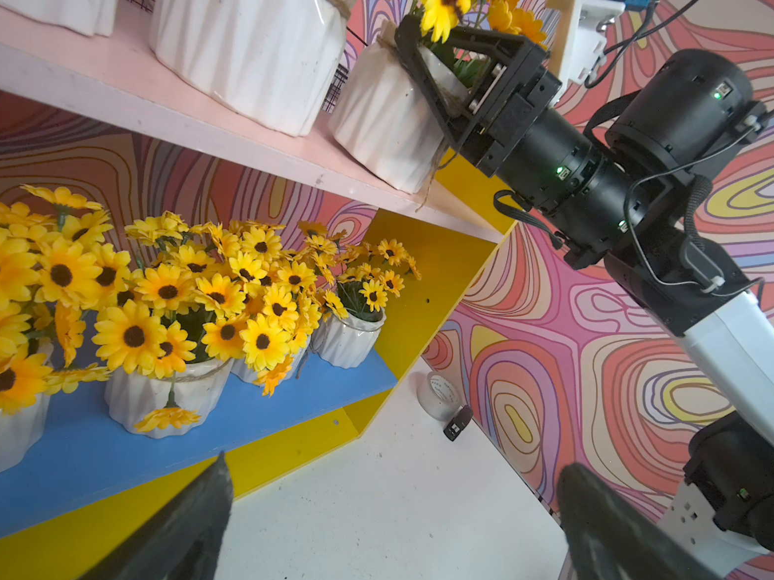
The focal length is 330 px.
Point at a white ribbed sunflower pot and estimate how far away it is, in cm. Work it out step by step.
Position in the image: (256, 52)
Edge pixels: (169, 68), (336, 68)
Size in pixels = 336 − 169 = 167 px
Real size ≈ 8.2 cm
Depth = focal length × real size ÷ size in pixels = 330 × 8.2 ÷ 167 = 16.2 cm
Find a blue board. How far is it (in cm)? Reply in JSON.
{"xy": [88, 461], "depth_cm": 24.8}
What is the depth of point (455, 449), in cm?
68.9
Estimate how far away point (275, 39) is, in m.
0.162
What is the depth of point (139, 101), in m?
0.120
